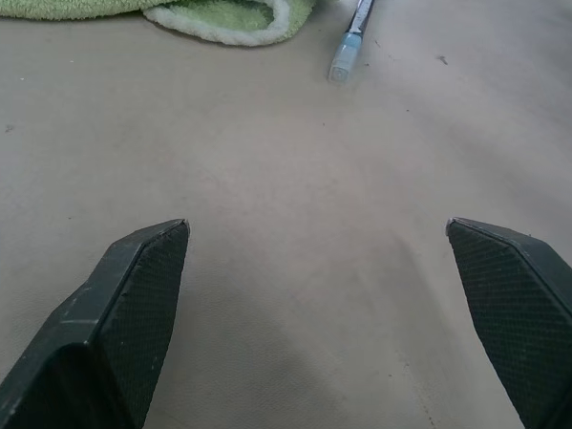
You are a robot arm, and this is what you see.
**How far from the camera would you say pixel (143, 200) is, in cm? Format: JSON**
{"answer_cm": 10.9}

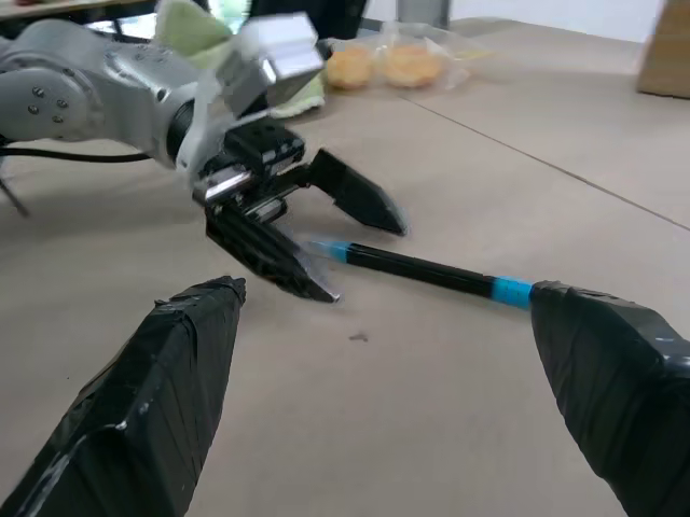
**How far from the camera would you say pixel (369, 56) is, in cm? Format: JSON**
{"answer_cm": 46.2}

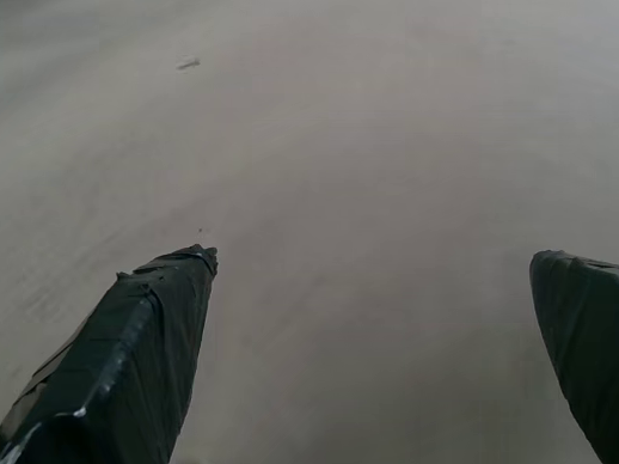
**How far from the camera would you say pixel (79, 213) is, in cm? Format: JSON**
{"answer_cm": 15.8}

